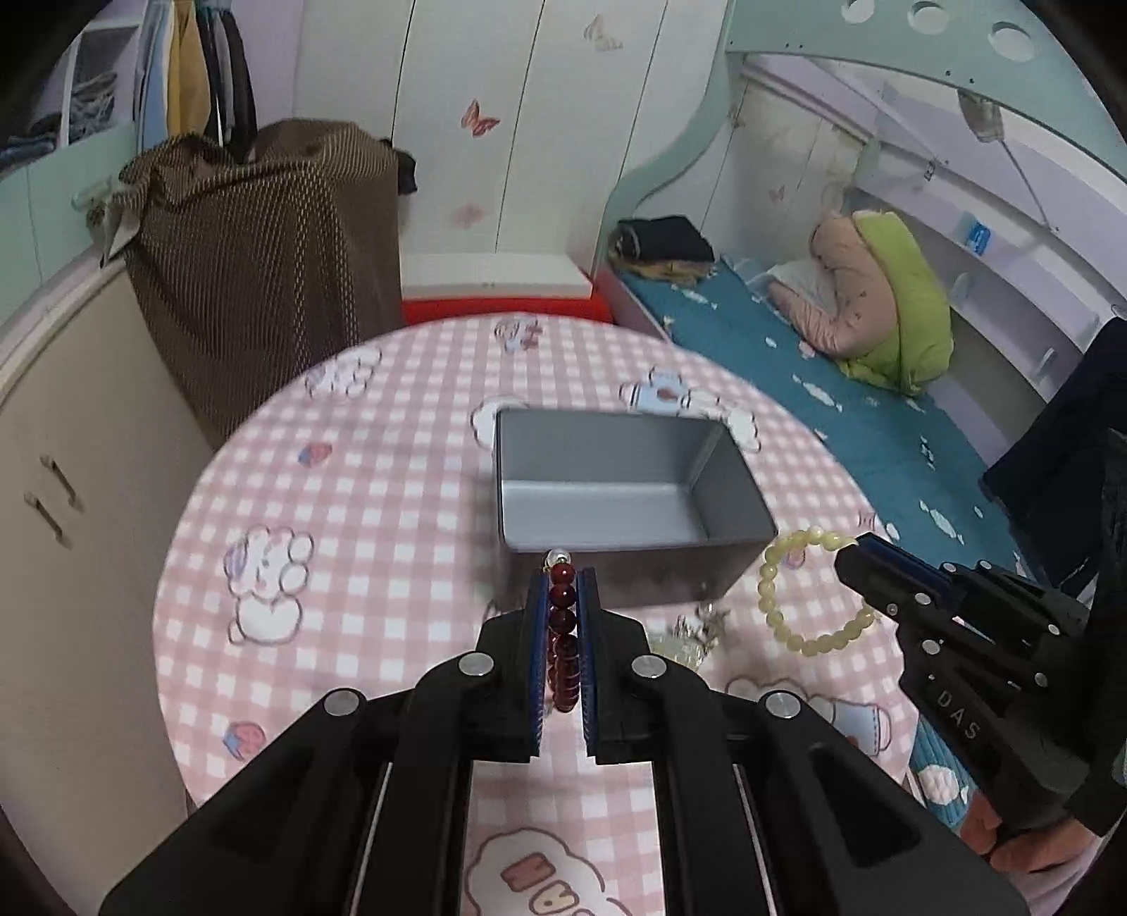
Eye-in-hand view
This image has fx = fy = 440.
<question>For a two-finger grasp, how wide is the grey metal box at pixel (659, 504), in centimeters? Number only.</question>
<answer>11</answer>
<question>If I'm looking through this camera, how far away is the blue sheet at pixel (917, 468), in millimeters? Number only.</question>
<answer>926</answer>
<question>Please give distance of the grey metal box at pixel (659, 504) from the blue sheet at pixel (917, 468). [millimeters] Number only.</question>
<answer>1109</answer>
